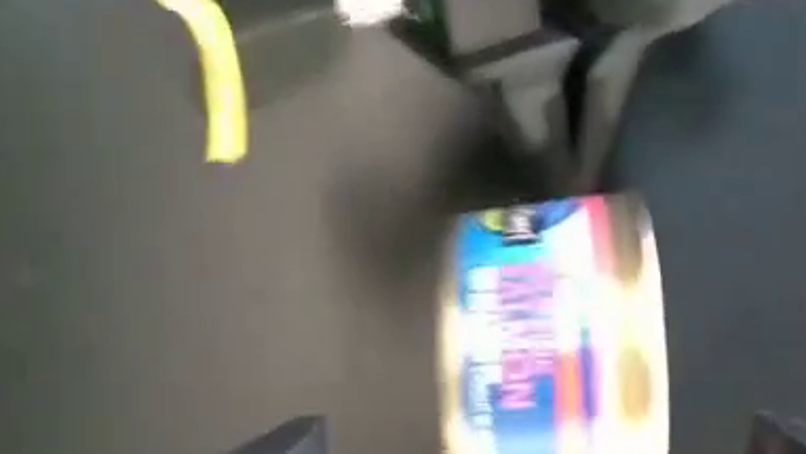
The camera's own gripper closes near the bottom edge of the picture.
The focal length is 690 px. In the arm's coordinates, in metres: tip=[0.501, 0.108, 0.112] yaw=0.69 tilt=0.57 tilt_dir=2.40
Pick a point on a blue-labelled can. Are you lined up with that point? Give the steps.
Blue-labelled can: pixel (555, 379)
Where the gripper would land: (543, 449)
Gap right in the picture ~ 0.004 m
Gap up in the picture ~ 0.015 m
Picture right, in the arm's axes = (cos(yaw), sin(yaw)) = (cos(0.69), sin(0.69)) = (0.771, 0.637)
Picture up, in the arm's axes = (-sin(yaw), cos(yaw)) = (-0.637, 0.771)
Move = gap right * picture right + gap up * picture up = 0.004 * (0.771, 0.637) + 0.015 * (-0.637, 0.771) = (-0.006, 0.014) m
New position = tip + move = (0.501, 0.108) + (-0.006, 0.014) = (0.495, 0.122) m
Distance to move = sqrt((-0.006)**2 + 0.014**2) = 0.015 m
Lined up (within 0.02 m)? 0.015 < 0.02, so yes
